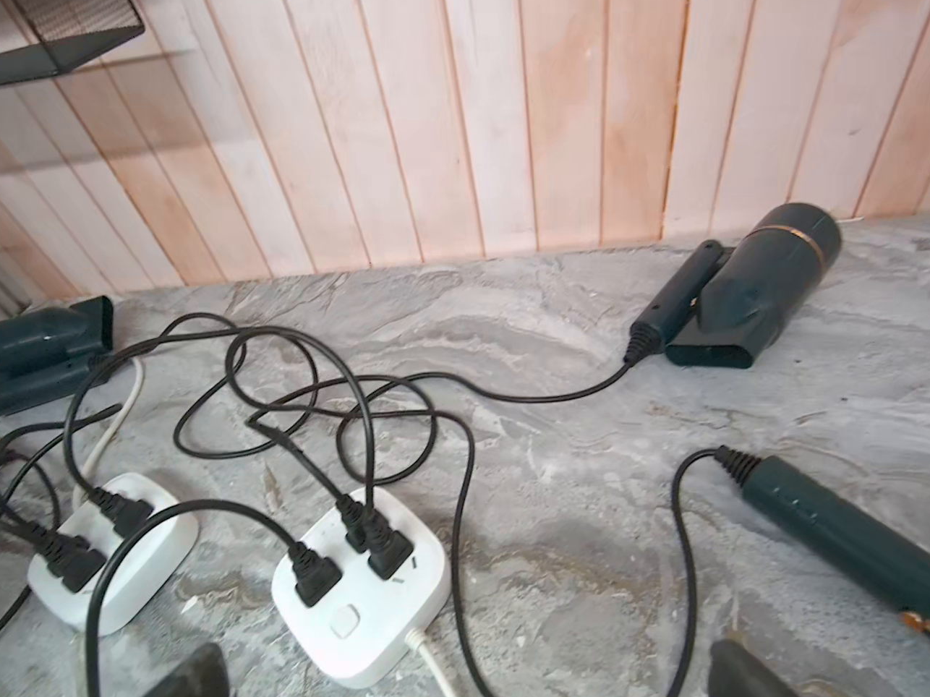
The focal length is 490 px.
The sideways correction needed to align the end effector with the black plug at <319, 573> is 0.10 m left.
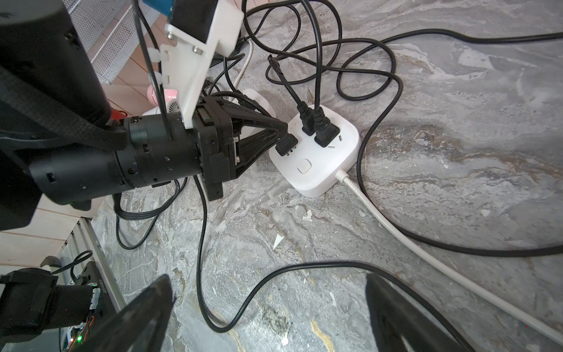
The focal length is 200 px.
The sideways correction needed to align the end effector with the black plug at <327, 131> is 0.06 m right.
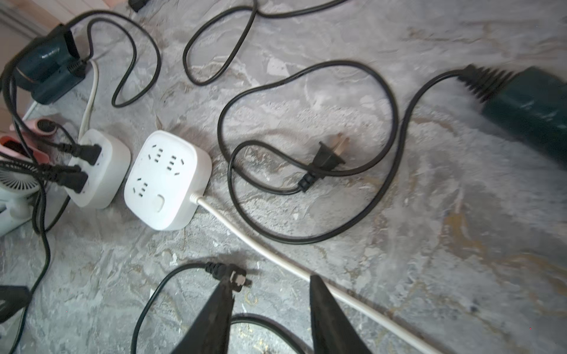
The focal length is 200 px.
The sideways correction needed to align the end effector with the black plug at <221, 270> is 0.05 m left.
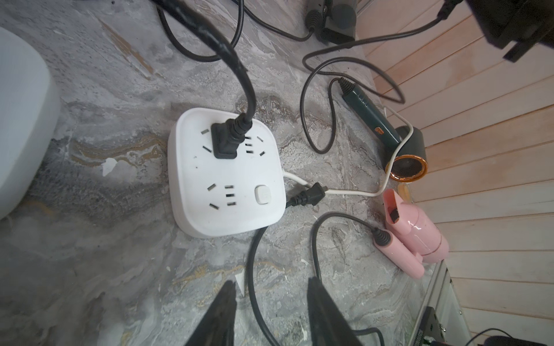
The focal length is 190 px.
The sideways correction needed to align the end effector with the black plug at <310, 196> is 0.04 m right.
